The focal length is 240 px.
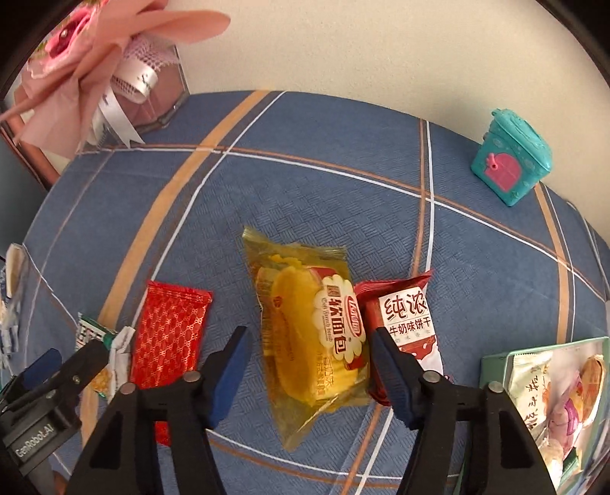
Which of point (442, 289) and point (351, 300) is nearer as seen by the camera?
point (351, 300)

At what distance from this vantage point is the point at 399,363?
8.2 cm

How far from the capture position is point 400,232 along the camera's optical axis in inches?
6.74

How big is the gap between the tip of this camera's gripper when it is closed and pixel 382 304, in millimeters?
45

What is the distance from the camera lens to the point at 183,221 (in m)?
0.179

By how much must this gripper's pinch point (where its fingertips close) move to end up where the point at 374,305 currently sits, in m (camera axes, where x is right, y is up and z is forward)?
(0.037, 0.015, 0.002)

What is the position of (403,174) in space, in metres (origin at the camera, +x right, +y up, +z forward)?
(0.089, 0.088, 0.196)

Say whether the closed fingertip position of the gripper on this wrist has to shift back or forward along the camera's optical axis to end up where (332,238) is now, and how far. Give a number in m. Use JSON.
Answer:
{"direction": "forward", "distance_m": 0.041}

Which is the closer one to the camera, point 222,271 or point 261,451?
point 261,451

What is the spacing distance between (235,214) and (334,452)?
0.624 feet

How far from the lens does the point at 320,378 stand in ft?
0.315

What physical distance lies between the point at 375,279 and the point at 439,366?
0.074 m

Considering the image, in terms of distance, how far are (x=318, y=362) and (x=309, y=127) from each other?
0.762 ft

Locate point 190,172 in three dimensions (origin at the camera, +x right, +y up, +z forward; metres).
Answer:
(-0.120, 0.097, 0.202)

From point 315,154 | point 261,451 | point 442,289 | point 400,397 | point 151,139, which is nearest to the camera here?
point 400,397

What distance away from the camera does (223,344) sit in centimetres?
14.4

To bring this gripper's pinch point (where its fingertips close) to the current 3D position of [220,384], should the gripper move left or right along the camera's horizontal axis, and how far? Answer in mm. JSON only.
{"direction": "left", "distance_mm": 33}

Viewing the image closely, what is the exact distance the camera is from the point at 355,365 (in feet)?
0.340

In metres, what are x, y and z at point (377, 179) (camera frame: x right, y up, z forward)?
(0.061, 0.079, 0.192)

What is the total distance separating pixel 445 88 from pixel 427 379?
32.2 centimetres

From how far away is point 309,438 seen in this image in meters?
0.121

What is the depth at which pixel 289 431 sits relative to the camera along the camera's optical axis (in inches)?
3.53

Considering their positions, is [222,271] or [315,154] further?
[315,154]

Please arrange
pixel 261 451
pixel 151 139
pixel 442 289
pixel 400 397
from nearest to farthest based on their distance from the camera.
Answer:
1. pixel 400 397
2. pixel 261 451
3. pixel 442 289
4. pixel 151 139

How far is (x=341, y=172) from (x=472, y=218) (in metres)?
0.133

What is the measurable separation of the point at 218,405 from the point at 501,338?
0.203 m

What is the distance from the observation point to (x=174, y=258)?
0.546 ft
